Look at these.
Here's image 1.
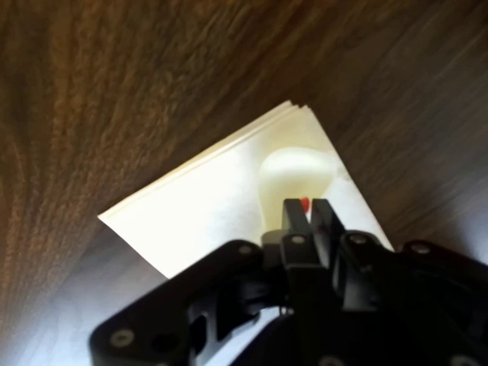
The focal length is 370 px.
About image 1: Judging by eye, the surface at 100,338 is 82mm from the camera.
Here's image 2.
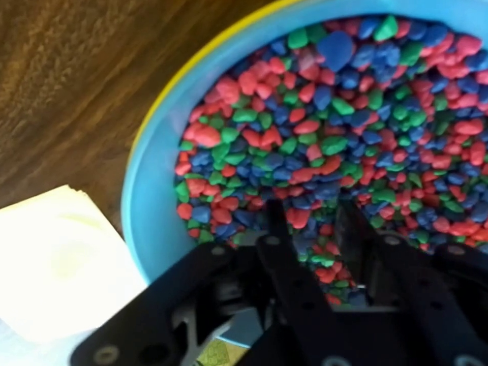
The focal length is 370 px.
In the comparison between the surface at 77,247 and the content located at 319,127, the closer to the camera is the content located at 319,127.
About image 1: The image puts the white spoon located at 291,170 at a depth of 183mm.
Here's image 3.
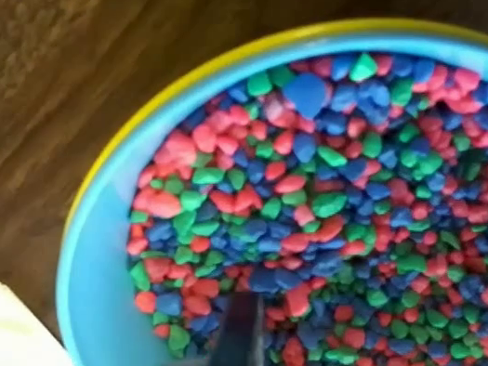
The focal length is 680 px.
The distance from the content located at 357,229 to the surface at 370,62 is 58mm.
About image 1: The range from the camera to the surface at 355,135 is 173mm.
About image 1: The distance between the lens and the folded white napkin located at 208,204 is 197mm.
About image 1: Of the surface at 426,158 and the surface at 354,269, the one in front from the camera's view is the surface at 354,269.
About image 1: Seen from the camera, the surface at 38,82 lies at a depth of 155mm.
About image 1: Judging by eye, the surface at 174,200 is 195mm from the camera.
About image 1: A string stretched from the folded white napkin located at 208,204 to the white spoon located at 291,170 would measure 47mm.
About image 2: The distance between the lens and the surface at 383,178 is 168mm.
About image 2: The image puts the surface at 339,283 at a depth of 198mm.
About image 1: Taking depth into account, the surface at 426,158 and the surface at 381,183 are 24mm apart.
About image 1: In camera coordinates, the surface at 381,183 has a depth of 190mm.
